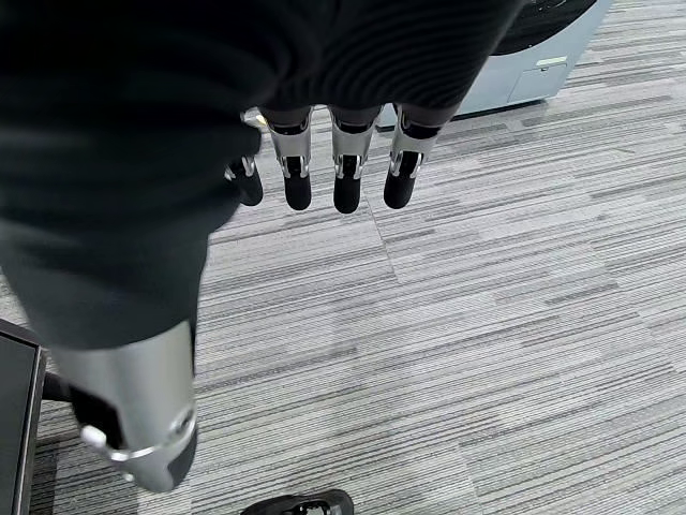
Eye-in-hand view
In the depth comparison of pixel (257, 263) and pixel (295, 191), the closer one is pixel (295, 191).
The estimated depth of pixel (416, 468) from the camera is 56 centimetres.
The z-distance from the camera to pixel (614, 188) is 82 centimetres.
